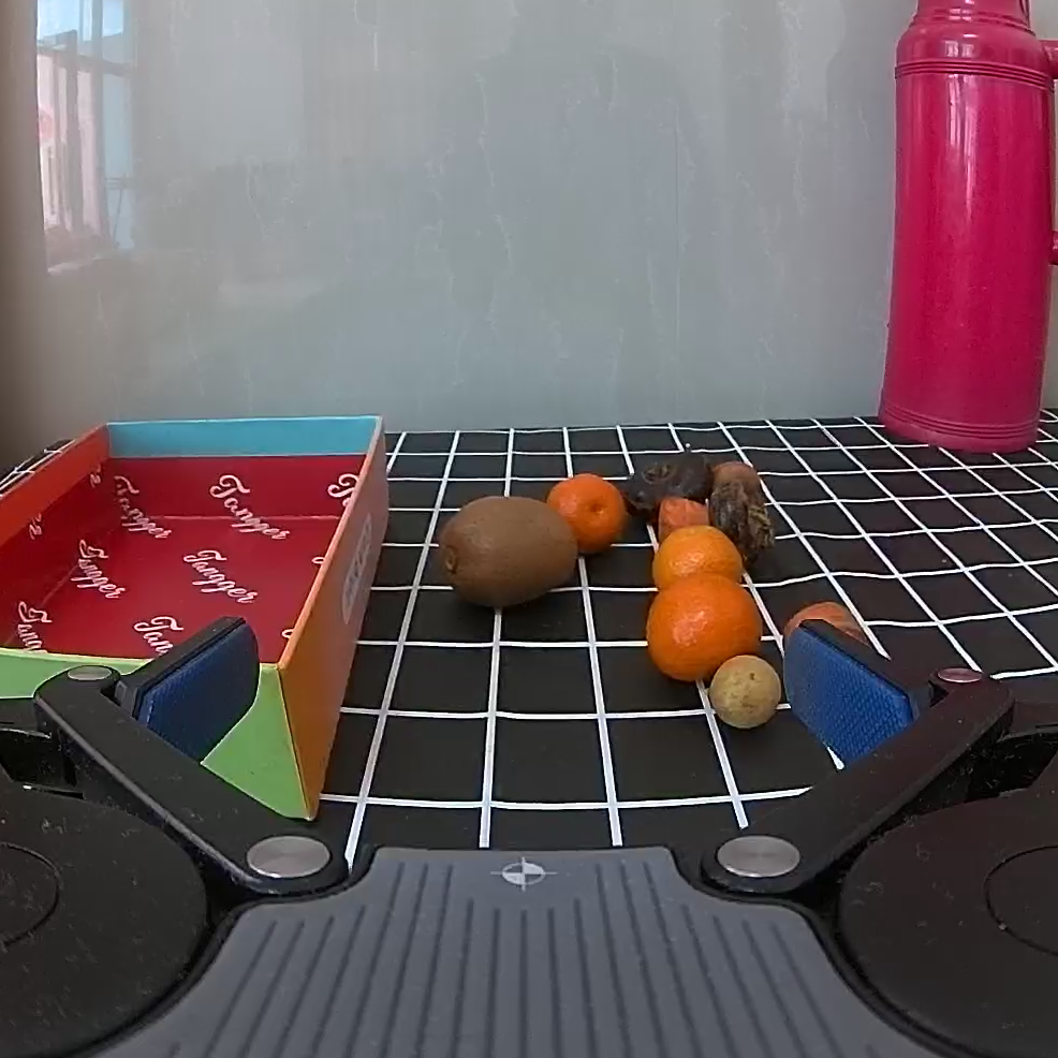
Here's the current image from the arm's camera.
Operator: In the camera image, is it false that the kiwi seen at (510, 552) isn't on the small tan round fruit seen at (748, 687)'s right?
Robot: no
Operator: Told to pick the object farther right in the photo, which should the robot choose: the small tan round fruit seen at (748, 687) or the kiwi?
Robot: the small tan round fruit
Operator: Would the cardboard box seen at (146, 532) appear on the left or right if this photo were shown unmirrored?
Robot: left
Operator: Rotating the picture 90 degrees counterclockwise, which would sit farther left, the small tan round fruit seen at (748, 687) or the tall pink thermos jug?
Robot: the tall pink thermos jug
